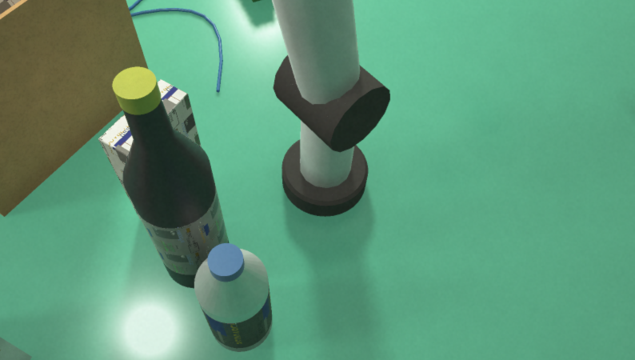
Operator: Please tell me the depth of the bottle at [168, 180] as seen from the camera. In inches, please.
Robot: 17.7
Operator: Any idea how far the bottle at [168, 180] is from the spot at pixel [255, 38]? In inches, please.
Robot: 17.3
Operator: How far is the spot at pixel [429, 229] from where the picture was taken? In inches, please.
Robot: 26.4
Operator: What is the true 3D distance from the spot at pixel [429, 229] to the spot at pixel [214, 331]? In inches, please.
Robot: 11.2
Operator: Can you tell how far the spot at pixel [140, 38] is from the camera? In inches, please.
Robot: 32.4
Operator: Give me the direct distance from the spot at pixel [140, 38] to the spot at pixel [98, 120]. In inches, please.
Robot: 6.7
